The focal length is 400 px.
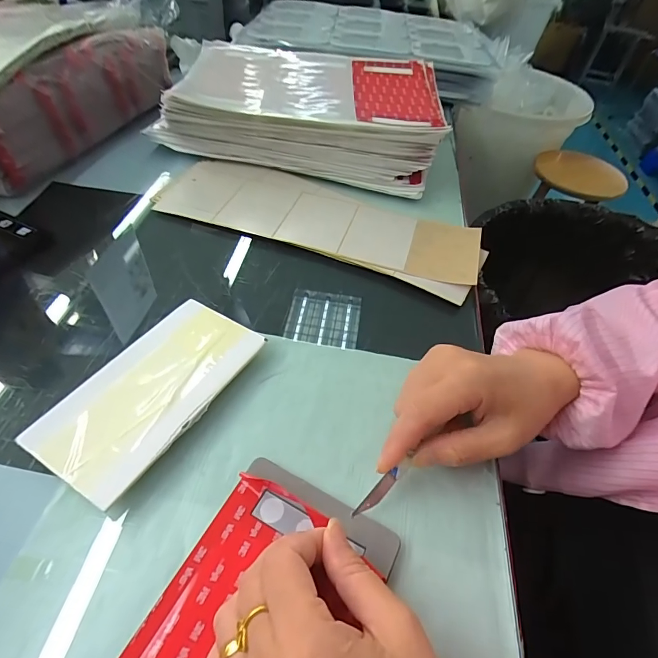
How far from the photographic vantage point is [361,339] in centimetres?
40.7

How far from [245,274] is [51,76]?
1.025 feet

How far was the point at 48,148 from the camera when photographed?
17.40 inches

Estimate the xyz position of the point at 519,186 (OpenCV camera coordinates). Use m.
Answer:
(0.741, -0.554, 1.542)

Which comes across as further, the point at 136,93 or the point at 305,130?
the point at 136,93

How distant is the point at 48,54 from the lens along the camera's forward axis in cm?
41.5

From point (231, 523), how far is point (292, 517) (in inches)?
1.39

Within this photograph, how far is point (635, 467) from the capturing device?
0.254m

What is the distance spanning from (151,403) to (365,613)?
179 mm

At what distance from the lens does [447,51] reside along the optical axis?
66.9 centimetres

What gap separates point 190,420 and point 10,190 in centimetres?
35.3

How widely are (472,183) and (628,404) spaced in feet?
4.494

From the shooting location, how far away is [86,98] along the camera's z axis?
1.536ft

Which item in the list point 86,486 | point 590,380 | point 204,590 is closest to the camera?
point 204,590

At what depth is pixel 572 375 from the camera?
26.9 centimetres

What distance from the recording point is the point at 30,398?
10.87 inches

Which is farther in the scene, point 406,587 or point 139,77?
point 139,77

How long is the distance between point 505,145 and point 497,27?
1090 millimetres

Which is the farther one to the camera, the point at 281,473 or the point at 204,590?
the point at 281,473

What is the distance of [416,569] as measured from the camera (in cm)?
22.5

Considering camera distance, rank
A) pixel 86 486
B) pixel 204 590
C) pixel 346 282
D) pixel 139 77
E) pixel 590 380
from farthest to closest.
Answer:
pixel 139 77 > pixel 346 282 > pixel 590 380 > pixel 86 486 > pixel 204 590

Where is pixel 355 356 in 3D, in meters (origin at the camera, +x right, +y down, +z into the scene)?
(0.022, 0.023, 0.321)

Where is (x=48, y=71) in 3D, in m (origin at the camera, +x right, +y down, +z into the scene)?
(-0.296, -0.271, 0.418)
